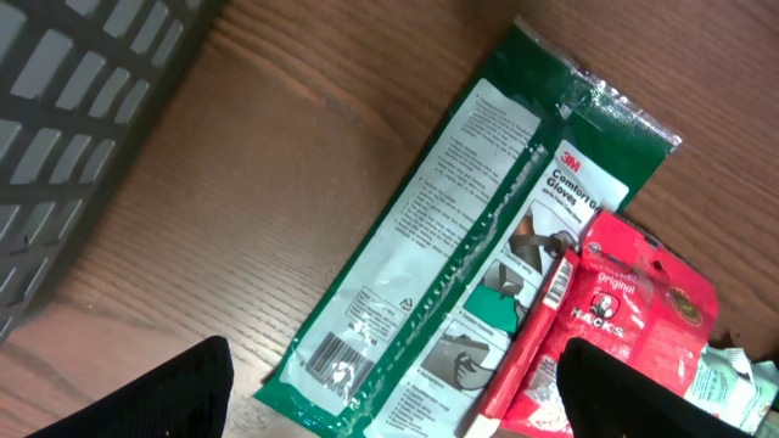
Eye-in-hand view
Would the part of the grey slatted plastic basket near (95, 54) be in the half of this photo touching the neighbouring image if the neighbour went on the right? no
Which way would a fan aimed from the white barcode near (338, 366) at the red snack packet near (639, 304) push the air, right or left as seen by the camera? right
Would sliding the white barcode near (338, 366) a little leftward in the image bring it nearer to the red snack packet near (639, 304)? no
